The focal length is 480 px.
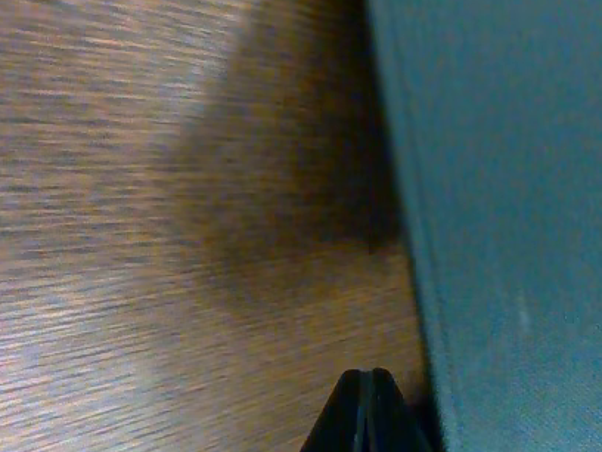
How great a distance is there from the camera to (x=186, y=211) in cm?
9.9

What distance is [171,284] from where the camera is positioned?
10.3 centimetres

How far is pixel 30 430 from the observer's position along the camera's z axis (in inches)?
3.95

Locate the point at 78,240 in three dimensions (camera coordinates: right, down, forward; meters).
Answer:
(-0.039, 0.003, 0.092)

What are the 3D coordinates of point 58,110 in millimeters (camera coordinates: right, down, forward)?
(-39, -19, 84)

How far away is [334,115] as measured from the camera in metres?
0.106

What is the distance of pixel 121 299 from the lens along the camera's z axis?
99 mm

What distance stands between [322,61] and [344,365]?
8.1 centimetres

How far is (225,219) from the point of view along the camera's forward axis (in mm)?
103

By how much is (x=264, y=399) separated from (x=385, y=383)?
1.99 inches

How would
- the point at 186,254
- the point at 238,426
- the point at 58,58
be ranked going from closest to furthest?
the point at 58,58
the point at 186,254
the point at 238,426

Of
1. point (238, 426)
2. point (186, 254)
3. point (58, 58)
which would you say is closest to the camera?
point (58, 58)

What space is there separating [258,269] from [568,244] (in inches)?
2.79

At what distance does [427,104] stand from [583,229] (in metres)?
0.052

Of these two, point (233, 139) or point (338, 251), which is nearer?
point (233, 139)

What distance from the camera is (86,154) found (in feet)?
0.289

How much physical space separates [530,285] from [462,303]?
2.0 centimetres

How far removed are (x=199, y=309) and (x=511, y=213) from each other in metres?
0.069

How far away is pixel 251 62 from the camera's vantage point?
9.5cm

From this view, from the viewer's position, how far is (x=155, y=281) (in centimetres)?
10.1

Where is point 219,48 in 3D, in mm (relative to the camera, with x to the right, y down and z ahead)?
(-15, -33, 91)

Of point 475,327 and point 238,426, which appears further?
point 238,426
